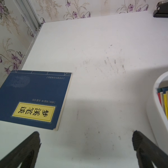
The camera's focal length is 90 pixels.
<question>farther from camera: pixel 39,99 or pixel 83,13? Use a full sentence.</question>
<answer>Of pixel 39,99 and pixel 83,13, the one with the larger depth is pixel 83,13.</answer>
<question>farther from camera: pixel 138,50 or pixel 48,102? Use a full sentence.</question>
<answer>Of pixel 138,50 and pixel 48,102, the one with the larger depth is pixel 138,50.</answer>
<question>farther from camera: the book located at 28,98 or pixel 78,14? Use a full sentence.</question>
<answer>Of the book located at 28,98 and pixel 78,14, the one with the larger depth is pixel 78,14.</answer>
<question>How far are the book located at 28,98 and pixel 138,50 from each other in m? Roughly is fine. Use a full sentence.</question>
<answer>The direct distance between the book located at 28,98 and pixel 138,50 works out to 0.31 meters.</answer>
